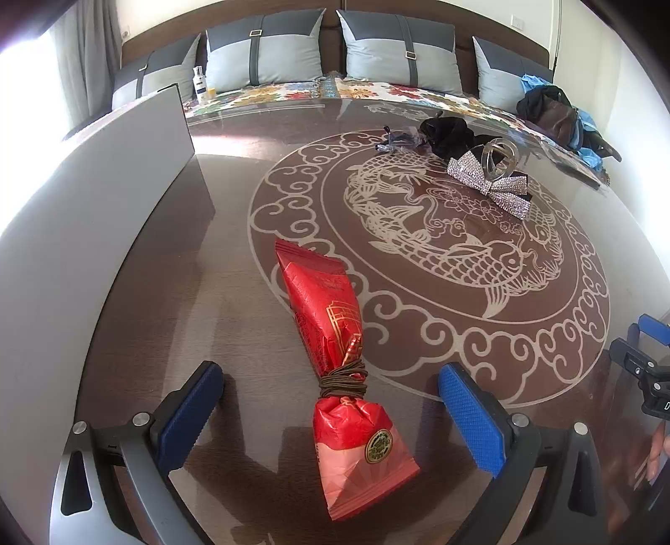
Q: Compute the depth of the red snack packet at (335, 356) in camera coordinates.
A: About 3.8 in from the camera.
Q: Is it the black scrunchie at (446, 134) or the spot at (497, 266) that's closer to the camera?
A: The spot at (497, 266) is the nearer one.
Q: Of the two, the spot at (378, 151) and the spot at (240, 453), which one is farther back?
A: the spot at (378, 151)
